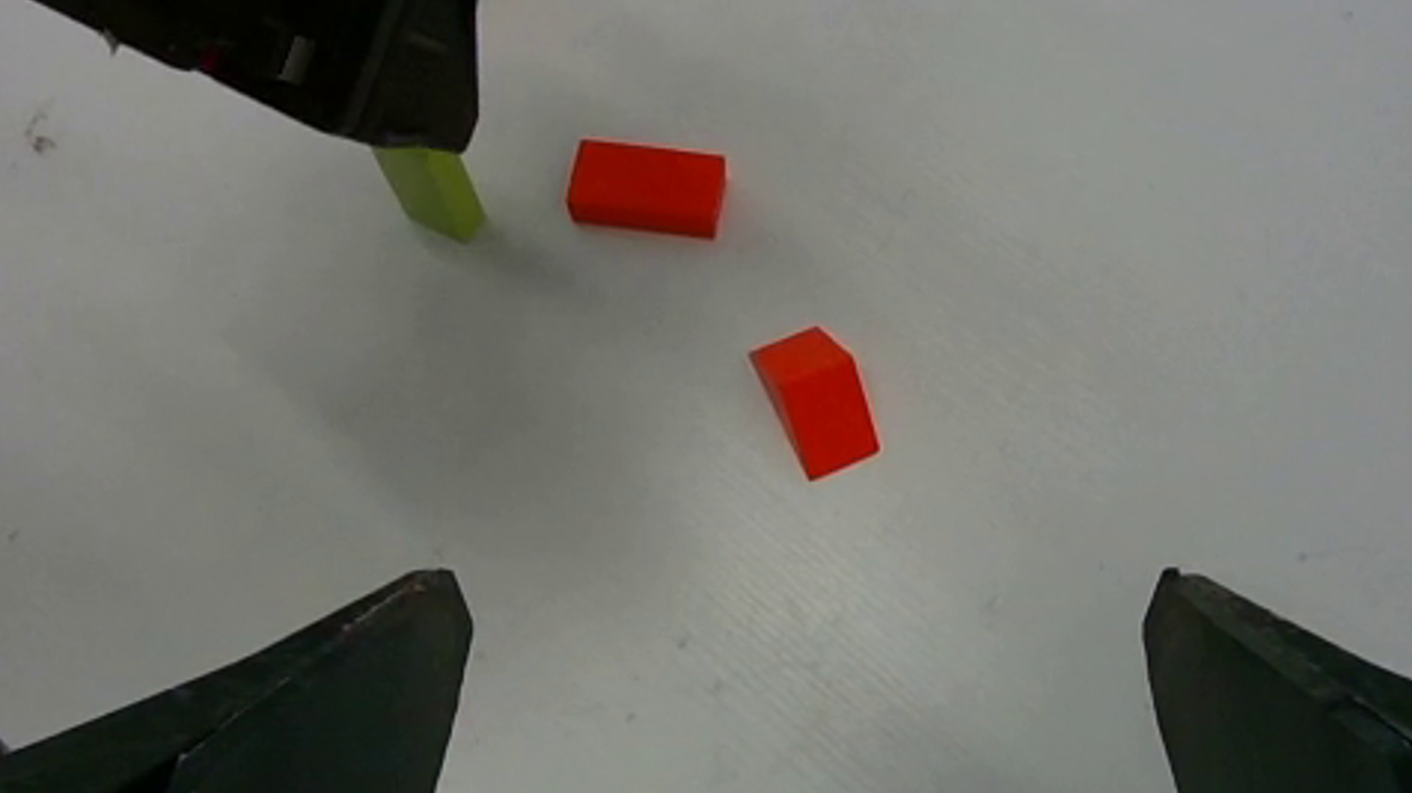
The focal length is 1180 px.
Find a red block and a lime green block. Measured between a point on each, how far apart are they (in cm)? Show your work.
Red block: pixel (813, 378), depth ≈ 35.3 cm
Lime green block: pixel (429, 179), depth ≈ 36.5 cm
Offset across the image ≈ 13.5 cm
Depth offset = 36.5 - 35.3 = 1.2 cm
Total distance = sqrt(offset across the image^2 + depth offset^2) = sqrt(13.5^2 + 1.2^2) = 13.6 cm
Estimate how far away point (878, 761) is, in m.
0.337
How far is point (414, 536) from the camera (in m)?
0.358
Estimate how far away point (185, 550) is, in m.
0.356
